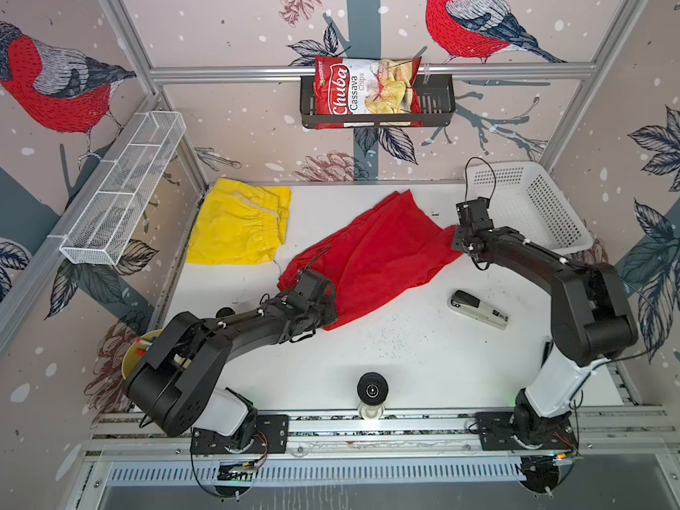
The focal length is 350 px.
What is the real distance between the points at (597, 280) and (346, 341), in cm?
56.7
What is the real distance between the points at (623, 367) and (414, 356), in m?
0.536
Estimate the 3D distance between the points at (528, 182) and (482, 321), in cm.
55.1
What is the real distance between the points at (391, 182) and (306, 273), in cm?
65.8
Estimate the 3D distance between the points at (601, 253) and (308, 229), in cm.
83.6
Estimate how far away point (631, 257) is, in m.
0.856
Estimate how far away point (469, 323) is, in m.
0.909
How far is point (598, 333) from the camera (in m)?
0.486
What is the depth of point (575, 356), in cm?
49.7
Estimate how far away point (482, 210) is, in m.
0.780
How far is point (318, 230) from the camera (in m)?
1.103
